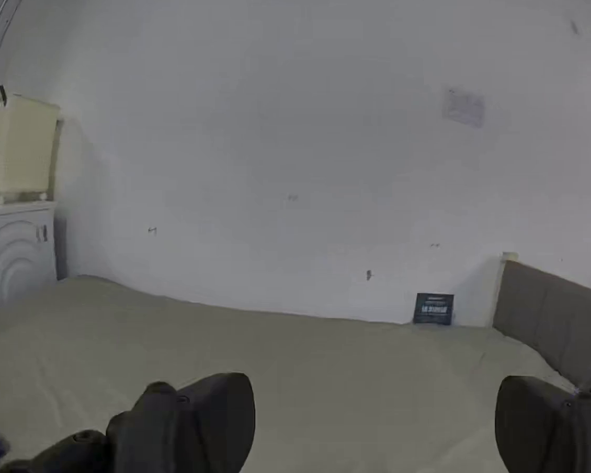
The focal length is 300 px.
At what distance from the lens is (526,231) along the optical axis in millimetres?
1078

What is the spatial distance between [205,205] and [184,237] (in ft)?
0.564

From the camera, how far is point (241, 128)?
1199 millimetres

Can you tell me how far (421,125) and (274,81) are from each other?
0.647 metres

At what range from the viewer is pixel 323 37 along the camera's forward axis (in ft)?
3.654

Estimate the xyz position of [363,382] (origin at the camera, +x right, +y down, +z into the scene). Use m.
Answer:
(0.160, 0.379, 0.697)

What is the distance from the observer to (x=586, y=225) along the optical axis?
3.344ft

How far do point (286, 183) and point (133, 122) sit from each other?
0.832m

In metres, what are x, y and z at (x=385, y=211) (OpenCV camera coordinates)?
(0.359, -0.102, 1.160)

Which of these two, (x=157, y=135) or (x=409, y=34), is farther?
(x=157, y=135)

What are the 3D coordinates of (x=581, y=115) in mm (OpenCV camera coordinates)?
(1441, -680, 957)

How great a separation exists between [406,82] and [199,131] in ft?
2.964

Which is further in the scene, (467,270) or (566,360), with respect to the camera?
(467,270)

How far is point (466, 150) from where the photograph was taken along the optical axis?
1087 mm

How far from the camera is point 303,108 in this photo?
45.59 inches

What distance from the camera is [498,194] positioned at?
1.084 meters

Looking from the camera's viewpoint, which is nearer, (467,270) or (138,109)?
(467,270)

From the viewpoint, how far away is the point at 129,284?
4.406 ft

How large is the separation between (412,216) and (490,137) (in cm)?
52.1

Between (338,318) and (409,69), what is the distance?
43.16 inches

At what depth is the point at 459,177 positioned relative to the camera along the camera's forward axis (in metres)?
1.104
